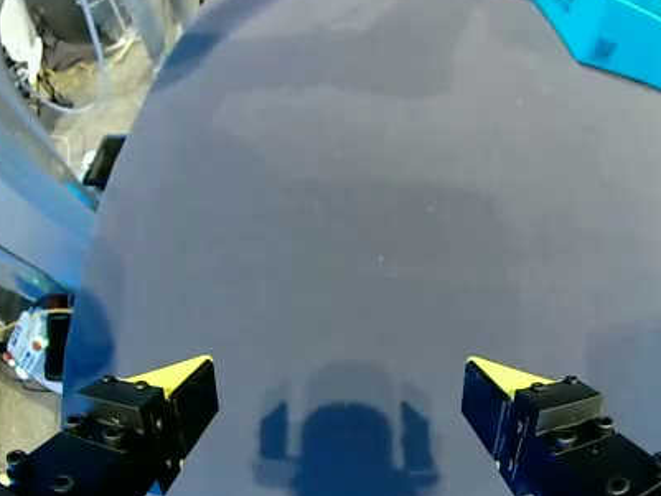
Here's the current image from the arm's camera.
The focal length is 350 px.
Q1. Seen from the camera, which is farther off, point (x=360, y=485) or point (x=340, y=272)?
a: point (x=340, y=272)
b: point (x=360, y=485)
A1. a: point (x=340, y=272)

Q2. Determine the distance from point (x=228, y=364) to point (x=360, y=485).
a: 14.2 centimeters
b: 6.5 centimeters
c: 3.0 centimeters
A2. a: 14.2 centimeters

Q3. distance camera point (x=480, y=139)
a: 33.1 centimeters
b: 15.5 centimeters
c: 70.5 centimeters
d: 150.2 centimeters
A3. a: 33.1 centimeters

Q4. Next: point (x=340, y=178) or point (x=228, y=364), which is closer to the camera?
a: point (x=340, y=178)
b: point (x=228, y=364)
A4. b: point (x=228, y=364)

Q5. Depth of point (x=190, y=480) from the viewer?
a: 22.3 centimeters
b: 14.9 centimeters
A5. a: 22.3 centimeters

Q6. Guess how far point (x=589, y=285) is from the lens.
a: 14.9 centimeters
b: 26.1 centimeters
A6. b: 26.1 centimeters

